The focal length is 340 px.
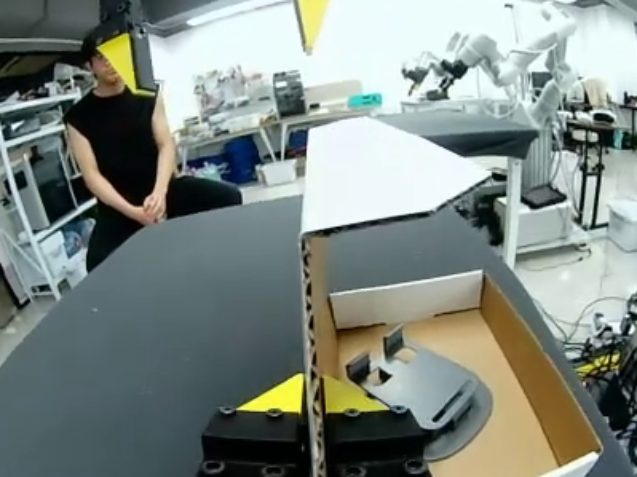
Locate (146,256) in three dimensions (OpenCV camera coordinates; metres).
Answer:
(-0.319, 0.030, 0.568)

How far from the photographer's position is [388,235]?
0.46m

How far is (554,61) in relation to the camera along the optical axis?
3.846 ft

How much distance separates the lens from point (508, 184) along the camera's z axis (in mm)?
1365

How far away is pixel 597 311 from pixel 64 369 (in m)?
1.80

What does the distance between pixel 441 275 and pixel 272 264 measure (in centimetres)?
21.5

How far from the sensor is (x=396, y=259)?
0.39 meters

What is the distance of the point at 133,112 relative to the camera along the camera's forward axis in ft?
3.67

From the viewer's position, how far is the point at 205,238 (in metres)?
0.59

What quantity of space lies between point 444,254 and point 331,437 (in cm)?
34.5

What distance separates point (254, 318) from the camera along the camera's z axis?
33.6 cm

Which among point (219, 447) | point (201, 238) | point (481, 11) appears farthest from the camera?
point (481, 11)

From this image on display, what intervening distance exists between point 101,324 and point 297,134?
173.56 inches

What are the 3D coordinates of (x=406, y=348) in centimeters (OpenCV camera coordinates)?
(6.3, 7.8, 22.6)

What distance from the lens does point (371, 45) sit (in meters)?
4.16

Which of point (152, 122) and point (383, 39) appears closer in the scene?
point (152, 122)

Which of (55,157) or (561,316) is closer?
(561,316)

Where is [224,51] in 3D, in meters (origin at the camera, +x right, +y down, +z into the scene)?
(-1.377, -2.783, 4.318)

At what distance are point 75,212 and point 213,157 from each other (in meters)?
2.28

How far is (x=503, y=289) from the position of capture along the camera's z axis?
11.69 inches

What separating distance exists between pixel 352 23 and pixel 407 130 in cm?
365.6

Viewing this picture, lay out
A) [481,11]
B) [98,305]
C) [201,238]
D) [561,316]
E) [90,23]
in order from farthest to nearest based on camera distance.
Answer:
[481,11] → [90,23] → [561,316] → [201,238] → [98,305]

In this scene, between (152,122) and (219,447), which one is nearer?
(219,447)
